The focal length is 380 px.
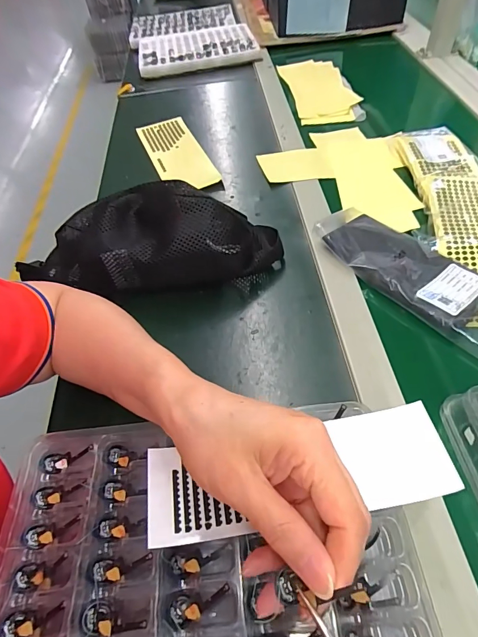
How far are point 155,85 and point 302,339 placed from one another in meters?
0.727

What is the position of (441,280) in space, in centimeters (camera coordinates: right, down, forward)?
(22.6, -4.2, 42.9)

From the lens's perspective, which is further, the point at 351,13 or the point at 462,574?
the point at 351,13

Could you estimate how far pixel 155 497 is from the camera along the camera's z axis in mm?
241

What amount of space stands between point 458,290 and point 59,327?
1.335 feet

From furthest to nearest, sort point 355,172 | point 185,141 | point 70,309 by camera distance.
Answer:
point 185,141 → point 355,172 → point 70,309

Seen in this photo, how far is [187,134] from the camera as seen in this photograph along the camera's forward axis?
0.700m

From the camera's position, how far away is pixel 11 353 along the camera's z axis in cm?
28.7

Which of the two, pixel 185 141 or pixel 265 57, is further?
pixel 265 57

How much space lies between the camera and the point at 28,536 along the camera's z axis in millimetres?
250

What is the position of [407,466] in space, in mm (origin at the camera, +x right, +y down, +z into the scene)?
(107, 94, 238)

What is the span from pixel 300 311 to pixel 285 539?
283mm

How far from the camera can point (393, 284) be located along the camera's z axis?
425 mm

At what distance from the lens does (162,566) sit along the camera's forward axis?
0.751 ft

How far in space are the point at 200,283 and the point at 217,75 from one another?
0.606 metres

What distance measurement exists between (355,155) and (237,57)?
0.426 m

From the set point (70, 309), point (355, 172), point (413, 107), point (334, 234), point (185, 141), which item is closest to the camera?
point (70, 309)

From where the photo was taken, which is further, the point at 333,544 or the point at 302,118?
the point at 302,118

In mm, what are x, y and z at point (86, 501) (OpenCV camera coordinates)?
(-105, 127, 259)

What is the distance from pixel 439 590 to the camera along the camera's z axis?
0.256m

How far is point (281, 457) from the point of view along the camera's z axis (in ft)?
0.599

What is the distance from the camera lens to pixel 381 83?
910mm

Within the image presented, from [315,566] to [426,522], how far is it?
0.572 ft
